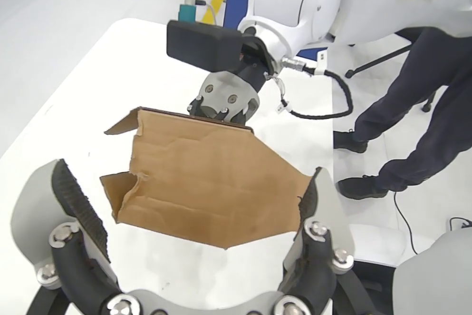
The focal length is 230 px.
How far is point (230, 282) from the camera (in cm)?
32.8
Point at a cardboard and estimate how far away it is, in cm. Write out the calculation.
Pixel: (203, 181)
Edge pixels: (188, 239), (216, 121)
Apparent size = sqrt((216 - 188)^2 + (239 - 121)^2) = 121 px
Real size: about 8.0 cm
Depth = focal length * real size / apparent size = 230 * 8.0 / 121 = 15.2 cm
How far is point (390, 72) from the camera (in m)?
1.69
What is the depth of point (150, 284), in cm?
31.9
